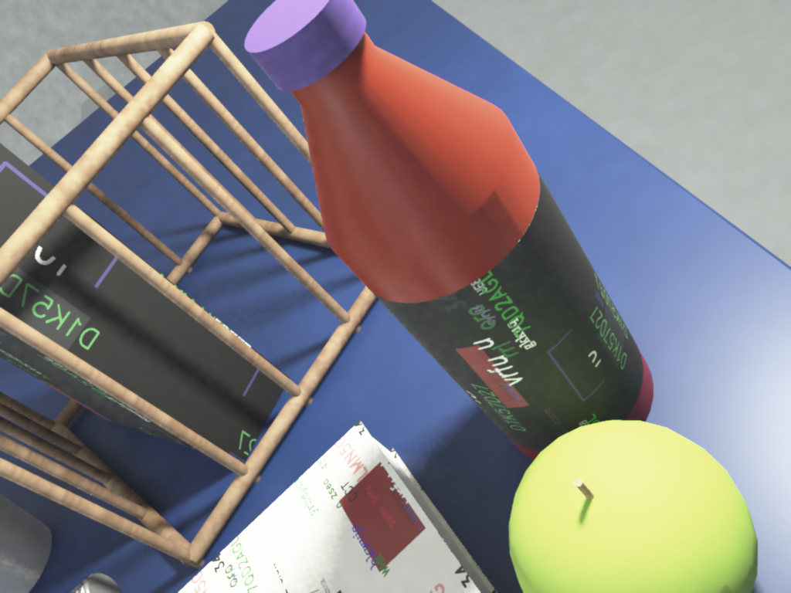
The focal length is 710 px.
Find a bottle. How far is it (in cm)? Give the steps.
Position in the image: (453, 228)
Opposite edges: (353, 272), (535, 168)
Size in pixels = sqrt((535 - 353)**2 + (272 - 168)**2) = 210 px
Physical size ~ 6.4 cm
Depth = focal length * physical size / size in pixels = 710 * 6.4 / 210 = 21.6 cm
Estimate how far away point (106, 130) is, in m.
0.30
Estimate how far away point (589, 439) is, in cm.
22.6
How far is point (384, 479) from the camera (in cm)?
30.6
